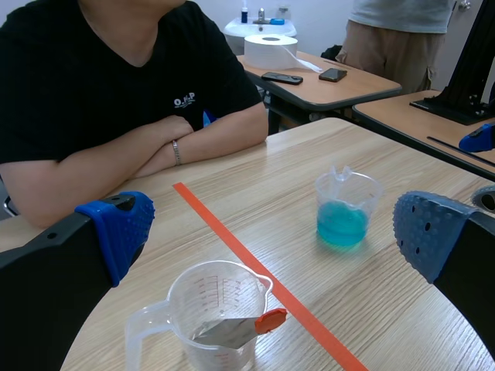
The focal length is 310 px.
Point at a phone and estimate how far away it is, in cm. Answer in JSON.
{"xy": [334, 75], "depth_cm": 120.5}
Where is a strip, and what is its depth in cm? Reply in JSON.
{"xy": [306, 318], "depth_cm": 36.3}
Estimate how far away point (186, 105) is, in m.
0.68
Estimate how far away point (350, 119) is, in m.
1.08
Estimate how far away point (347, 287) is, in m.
0.40
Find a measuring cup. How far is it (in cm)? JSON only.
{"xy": [349, 195], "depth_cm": 48.9}
